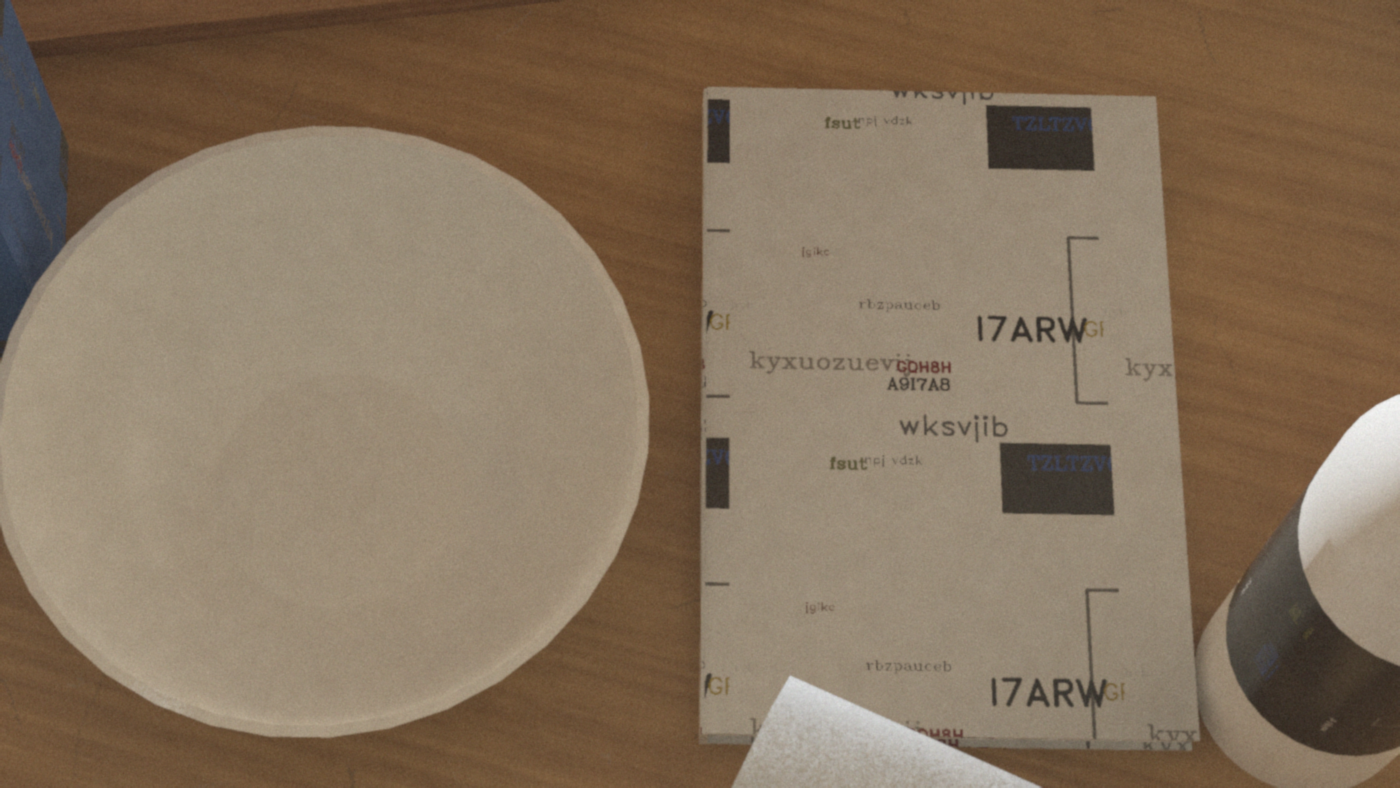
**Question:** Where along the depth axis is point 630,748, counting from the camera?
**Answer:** I'd say 69.5 cm.

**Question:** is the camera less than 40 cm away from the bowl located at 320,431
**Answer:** No

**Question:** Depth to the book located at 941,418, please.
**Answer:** Approximately 72.2 cm.

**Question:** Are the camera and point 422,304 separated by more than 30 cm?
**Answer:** Yes

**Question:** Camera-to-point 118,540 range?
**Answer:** Roughly 69.3 cm from the viewpoint.

